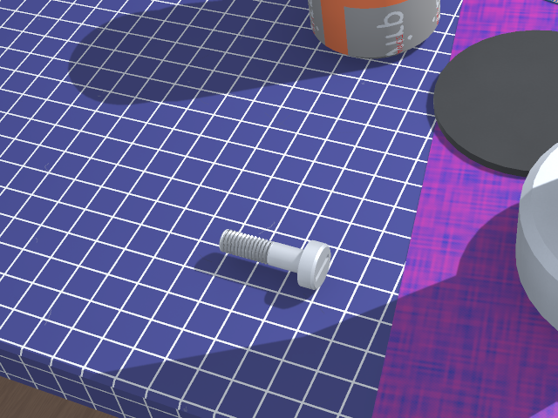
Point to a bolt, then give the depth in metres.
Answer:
(282,256), 0.403 metres

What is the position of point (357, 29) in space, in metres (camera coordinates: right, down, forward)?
(0.037, -0.084, 0.476)

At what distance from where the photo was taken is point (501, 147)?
44.0 centimetres

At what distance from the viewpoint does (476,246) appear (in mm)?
411

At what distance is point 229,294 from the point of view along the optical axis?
0.410m

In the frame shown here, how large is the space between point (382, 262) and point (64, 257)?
5.33 inches

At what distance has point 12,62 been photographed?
20.79 inches

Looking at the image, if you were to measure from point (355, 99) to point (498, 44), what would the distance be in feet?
0.243

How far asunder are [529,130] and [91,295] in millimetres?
201

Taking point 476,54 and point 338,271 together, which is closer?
point 338,271

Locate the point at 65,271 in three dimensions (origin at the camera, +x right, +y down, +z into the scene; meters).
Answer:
(-0.090, 0.026, 0.429)

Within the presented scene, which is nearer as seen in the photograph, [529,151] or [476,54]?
[529,151]

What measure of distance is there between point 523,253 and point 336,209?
0.088 metres

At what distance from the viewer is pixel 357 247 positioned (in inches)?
16.48

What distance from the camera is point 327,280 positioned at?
0.409 m

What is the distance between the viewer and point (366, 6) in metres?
0.465

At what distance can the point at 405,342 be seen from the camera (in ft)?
1.262

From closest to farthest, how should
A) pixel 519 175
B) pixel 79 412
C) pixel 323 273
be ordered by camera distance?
pixel 323 273 < pixel 519 175 < pixel 79 412
